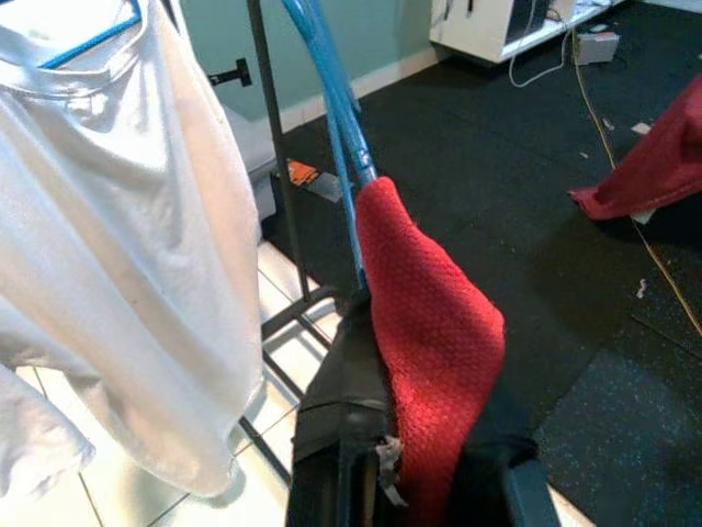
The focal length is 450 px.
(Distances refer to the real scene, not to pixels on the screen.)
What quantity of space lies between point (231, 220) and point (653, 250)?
1067 mm

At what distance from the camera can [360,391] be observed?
62 millimetres

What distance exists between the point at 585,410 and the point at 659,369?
198mm

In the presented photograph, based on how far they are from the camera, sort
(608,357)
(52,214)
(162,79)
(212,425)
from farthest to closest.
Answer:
(608,357)
(212,425)
(162,79)
(52,214)

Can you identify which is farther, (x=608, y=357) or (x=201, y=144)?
(x=608, y=357)

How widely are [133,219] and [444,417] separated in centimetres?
44.1

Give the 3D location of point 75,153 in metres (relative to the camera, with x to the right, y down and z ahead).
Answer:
(-0.225, -0.088, 0.363)

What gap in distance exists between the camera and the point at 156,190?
455mm

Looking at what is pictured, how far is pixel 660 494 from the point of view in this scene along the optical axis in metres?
0.741

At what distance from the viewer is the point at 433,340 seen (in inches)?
2.44

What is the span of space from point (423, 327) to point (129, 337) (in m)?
0.458

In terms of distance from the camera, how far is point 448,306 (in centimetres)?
6.1

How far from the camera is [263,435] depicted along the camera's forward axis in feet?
2.803

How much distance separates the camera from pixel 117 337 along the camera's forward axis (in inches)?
16.96

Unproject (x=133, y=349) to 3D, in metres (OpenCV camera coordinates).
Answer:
(-0.222, 0.091, 0.456)

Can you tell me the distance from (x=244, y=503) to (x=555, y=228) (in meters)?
0.990

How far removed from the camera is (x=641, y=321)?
978 millimetres

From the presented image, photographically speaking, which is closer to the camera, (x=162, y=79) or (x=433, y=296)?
(x=433, y=296)

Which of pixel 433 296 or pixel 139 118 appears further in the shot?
pixel 139 118

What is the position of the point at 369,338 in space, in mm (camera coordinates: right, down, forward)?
(3, 12, 69)

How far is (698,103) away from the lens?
85.6 centimetres

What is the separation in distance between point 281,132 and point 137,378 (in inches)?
14.96

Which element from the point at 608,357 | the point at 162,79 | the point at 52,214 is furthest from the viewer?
the point at 608,357
